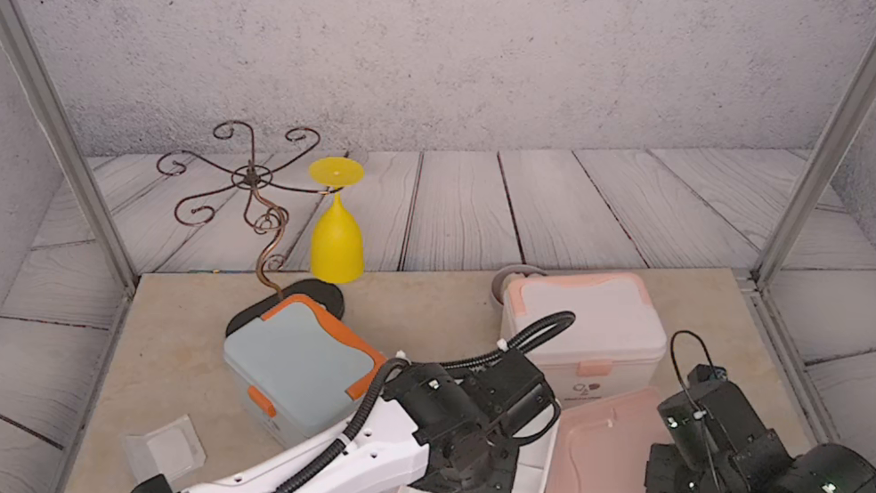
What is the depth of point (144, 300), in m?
1.22
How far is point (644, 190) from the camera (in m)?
1.15
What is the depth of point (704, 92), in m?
1.00
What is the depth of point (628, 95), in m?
1.01
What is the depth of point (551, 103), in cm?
101.6
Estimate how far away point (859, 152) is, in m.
1.02
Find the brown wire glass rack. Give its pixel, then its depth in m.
(254, 178), 0.924 m
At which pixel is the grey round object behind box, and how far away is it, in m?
(499, 274), 1.146 m
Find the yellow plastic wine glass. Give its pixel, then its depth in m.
(338, 252), 0.983 m
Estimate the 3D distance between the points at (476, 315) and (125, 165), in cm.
63.1
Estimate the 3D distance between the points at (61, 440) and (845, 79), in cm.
130.2
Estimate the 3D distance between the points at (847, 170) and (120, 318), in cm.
124.5
